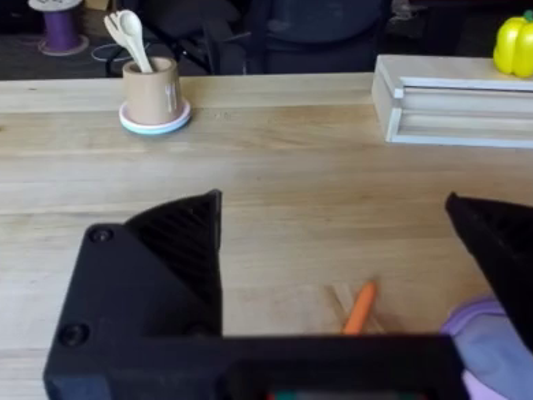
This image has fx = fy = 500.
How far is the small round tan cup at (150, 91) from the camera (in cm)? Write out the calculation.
Physical span ≈ 5.5 cm
Endpoints: (125, 96), (179, 87)
Apparent span = √((179 − 125)² + (96 − 87)²) = 55 px
Distance from the camera = focal length × physical span / apparent span = 500 × 5.5 / 55 = 50.0 cm
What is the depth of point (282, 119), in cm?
50.9
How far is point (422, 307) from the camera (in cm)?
33.7
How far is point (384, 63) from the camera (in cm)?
52.8
